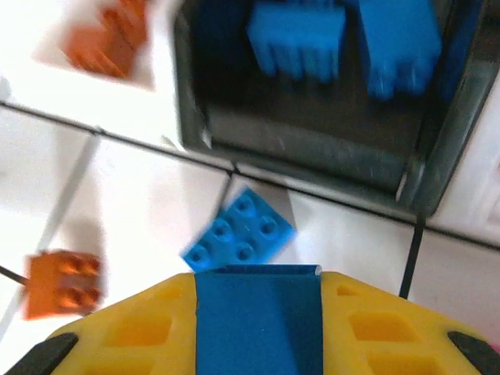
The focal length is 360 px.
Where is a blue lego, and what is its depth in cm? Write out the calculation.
Location: (255, 324)
Opposite edges: (197, 321), (321, 321)
Apparent span = 321 - 197 = 124 px
Physical span ~ 2.3 cm
Depth = focal length * physical span / apparent span = 360 * 2.3 / 124 = 6.7 cm
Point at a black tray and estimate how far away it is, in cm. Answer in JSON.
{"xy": [305, 154], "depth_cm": 15.8}
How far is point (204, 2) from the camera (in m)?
0.152
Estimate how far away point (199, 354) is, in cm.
5.8
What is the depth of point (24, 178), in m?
0.240
